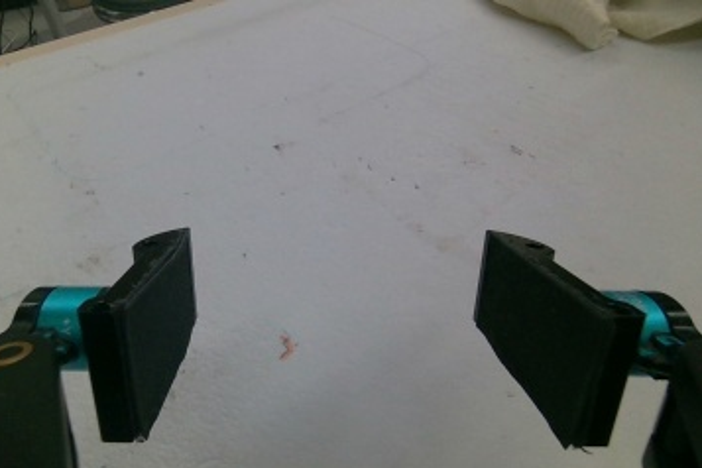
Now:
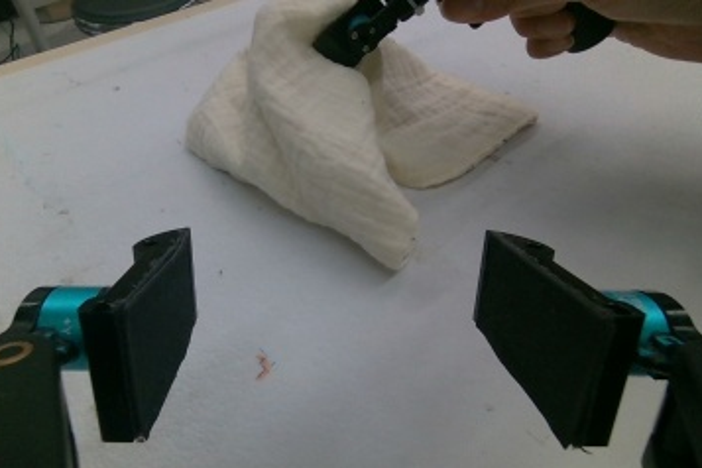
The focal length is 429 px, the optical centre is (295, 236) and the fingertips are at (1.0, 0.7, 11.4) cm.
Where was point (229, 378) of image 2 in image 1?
[252, 357]
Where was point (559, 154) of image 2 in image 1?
[584, 149]
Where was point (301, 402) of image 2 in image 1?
[324, 382]
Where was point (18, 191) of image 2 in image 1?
[46, 171]
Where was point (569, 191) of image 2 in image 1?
[593, 186]
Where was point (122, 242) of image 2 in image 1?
[147, 223]
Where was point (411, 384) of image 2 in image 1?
[432, 368]
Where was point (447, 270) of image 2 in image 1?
[469, 259]
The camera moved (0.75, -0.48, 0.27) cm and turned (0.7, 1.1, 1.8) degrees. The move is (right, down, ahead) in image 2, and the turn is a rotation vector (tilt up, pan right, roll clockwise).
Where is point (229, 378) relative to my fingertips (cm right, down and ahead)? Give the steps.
In image 1: (252, 357)
Lens distortion: small, but the parallax is too slight for a reliable depth
Estimated depth ≈ 17.1 cm
Right of the camera = (x − centre x) × depth ÷ focal length = (229 − 295) × 17.1 ÷ 429 = -2.6 cm
Down from the camera = (y − centre y) × depth ÷ focal length = (378 − 236) × 17.1 ÷ 429 = 5.7 cm
From the fingertips = (right, down, depth) − fingertips = (-2.6, 5.7, 17.1) − (1.0, 0.7, 11.4) = (-3.6, 5.0, 5.7) cm
If I closed now, would that point be between the fingertips? no
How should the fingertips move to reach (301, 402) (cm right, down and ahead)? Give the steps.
In image 1: (324, 382)
Lens distortion: small
Corrected for the turn = (324, 382) rotated by (-0.7, -1.1, -1.8) degrees = (321, 387)
Disparity in x = 321 − 301 = 20 px
Pixels from centre = 321 − 295 = 26 px
Depth = (focal length × move right − pixels from centre × move ahead) ÷ disparity = (429 × 0.75 − 26 × 0.27) ÷ 20 = (321.75 − 7.02) ÷ 20 = 314.73 ÷ 20 = 15.7 cm
Right of the camera = (x − centre x) × depth ÷ focal length = (301 − 295) × 15.7 ÷ 429 = 0.2 cm
Down from the camera = (y − centre y) × depth ÷ focal length = (402 − 236) × 15.7 ÷ 429 = 6.1 cm
From the fingertips = (right, down, depth) − fingertips = (0.2, 6.1, 15.7) − (1.0, 0.7, 11.4) = (-0.8, 5.4, 4.3) cm
If I closed now, would that point be between the fingertips? no
